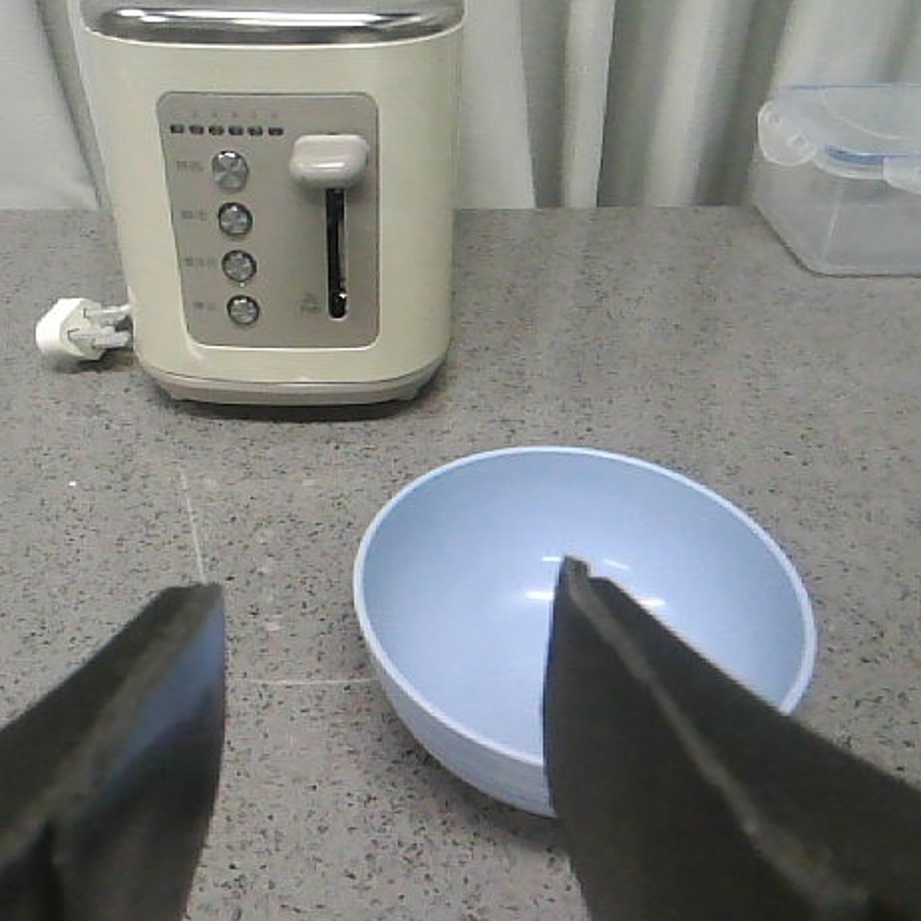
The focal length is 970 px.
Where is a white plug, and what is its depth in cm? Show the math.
Pixel: (78, 331)
Edges: (83, 299), (83, 359)
Size in pixels = 359 − 299 = 60 px
Physical size ≈ 3.0 cm
Depth = focal length × physical size / size in pixels = 970 × 3.0 / 60 = 48.5 cm
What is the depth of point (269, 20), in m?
0.359
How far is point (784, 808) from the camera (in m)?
0.070
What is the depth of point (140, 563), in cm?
38.2
